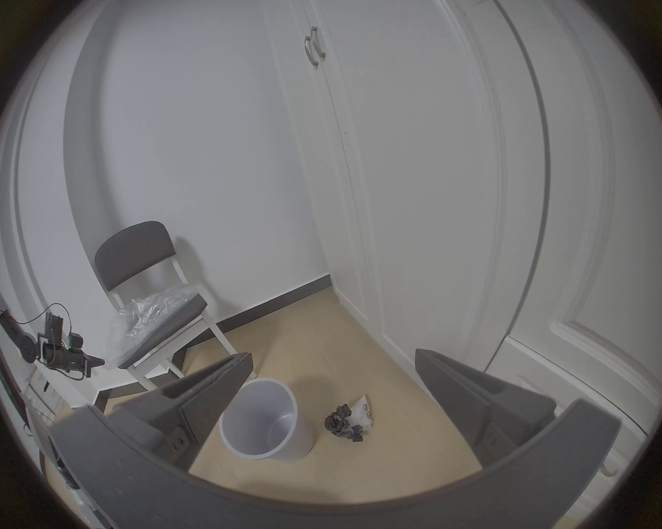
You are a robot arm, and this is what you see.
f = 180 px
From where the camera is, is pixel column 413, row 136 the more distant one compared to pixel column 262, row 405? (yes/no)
no
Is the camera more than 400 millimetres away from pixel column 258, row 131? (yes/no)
yes
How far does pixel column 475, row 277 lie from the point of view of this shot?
223 millimetres
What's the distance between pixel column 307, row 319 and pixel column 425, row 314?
748 millimetres
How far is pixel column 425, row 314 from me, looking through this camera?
364 millimetres
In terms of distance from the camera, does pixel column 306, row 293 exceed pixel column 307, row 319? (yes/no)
yes
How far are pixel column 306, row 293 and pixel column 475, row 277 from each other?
1047 millimetres
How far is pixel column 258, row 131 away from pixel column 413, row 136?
885 millimetres
